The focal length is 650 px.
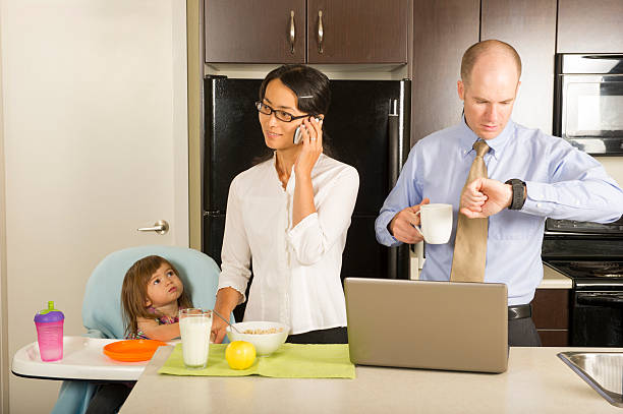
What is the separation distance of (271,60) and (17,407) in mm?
1984

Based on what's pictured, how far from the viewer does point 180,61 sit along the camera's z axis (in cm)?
297

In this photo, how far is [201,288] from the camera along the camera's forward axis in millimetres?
2377

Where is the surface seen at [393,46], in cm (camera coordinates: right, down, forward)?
(34, -67, 274)

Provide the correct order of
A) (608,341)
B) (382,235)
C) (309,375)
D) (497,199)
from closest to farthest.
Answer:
(309,375), (497,199), (382,235), (608,341)

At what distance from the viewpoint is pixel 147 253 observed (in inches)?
94.3

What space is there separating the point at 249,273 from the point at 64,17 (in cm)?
151

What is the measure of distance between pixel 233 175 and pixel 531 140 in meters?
1.15

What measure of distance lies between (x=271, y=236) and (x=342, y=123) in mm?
605

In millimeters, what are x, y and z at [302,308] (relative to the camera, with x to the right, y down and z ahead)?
(-28, 332, 2131)

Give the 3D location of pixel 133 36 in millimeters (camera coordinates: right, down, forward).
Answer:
(-801, -771, 2949)

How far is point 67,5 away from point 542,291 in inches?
93.7

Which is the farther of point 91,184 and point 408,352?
point 91,184

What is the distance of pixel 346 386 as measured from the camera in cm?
131

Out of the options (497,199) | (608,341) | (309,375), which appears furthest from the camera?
(608,341)

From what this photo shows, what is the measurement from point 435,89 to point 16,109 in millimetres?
1874

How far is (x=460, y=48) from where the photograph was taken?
114 inches

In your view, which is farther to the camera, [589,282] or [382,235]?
[589,282]

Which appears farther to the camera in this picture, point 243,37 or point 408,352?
point 243,37

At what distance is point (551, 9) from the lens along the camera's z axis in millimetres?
2885

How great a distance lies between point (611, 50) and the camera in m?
2.89

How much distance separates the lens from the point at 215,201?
8.58 ft

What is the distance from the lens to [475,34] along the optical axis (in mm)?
2902
